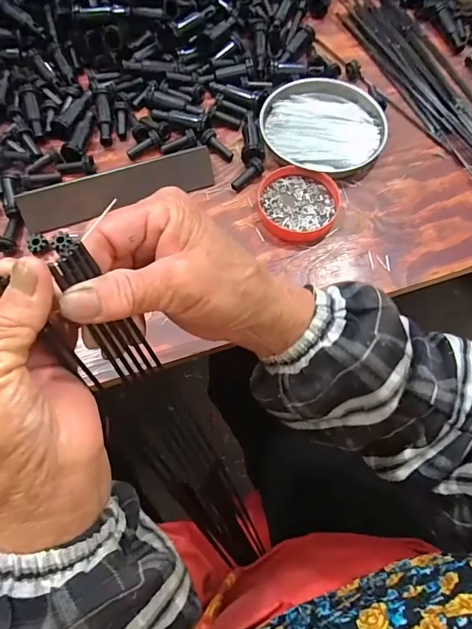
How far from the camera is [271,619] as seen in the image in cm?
33.2

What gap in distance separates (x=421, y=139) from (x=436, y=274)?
0.562 ft

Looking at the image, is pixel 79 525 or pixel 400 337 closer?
pixel 79 525

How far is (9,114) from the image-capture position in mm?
464

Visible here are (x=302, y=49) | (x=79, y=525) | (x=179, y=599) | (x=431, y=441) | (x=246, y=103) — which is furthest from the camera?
(x=302, y=49)

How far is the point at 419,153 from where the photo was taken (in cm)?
46.9

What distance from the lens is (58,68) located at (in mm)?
497

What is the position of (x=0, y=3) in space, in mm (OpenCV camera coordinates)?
(-276, -363, 500)

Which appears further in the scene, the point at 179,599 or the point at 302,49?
the point at 302,49

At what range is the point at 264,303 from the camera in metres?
0.23

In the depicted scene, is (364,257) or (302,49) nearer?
(364,257)

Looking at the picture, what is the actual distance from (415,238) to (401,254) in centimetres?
2.6

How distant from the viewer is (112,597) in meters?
0.19

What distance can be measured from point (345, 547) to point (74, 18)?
2.116ft

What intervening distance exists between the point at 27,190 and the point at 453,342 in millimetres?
414

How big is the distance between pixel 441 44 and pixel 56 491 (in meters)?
0.64

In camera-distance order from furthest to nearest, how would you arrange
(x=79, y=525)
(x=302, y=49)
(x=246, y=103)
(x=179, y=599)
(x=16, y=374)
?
(x=302, y=49) > (x=246, y=103) > (x=179, y=599) > (x=79, y=525) > (x=16, y=374)

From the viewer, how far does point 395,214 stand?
433 mm

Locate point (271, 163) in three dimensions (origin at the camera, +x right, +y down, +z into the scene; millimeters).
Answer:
(38, -163, 461)

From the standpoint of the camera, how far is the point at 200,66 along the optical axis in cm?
50.3

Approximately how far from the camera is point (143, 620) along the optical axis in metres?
0.21

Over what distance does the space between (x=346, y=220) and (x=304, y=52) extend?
24.7 cm

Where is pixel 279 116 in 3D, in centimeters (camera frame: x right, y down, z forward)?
(4.9, -22.2, 47.9)
